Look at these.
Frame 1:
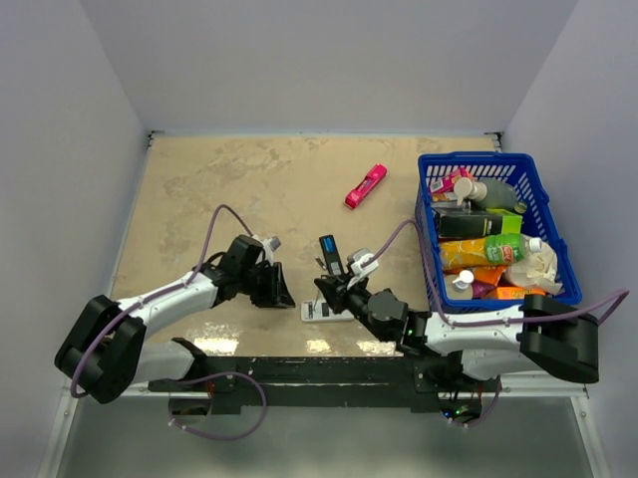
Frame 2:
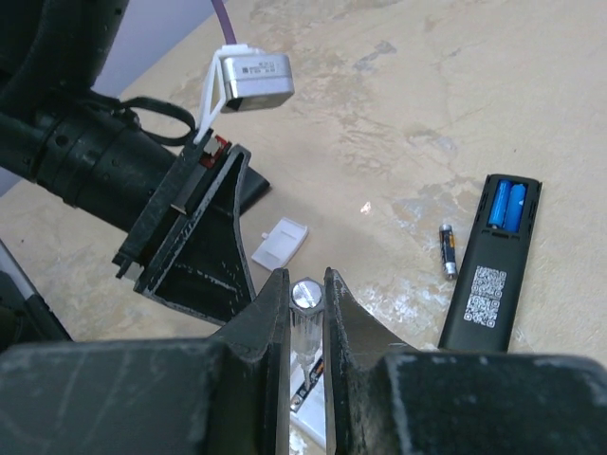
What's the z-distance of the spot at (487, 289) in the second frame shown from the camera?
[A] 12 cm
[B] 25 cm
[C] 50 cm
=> B
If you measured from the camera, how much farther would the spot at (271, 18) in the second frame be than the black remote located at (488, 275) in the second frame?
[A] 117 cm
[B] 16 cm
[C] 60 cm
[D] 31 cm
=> D
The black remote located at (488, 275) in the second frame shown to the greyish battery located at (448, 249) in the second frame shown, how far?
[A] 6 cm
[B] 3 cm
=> B
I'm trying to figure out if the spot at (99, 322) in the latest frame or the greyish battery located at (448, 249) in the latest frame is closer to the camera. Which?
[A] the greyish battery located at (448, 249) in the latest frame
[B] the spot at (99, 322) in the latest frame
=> A
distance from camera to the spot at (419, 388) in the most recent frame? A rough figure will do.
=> 3 cm
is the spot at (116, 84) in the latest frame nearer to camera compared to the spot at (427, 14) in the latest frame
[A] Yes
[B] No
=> B
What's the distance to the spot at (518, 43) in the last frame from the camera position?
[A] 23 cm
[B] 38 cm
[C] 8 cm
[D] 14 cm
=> B
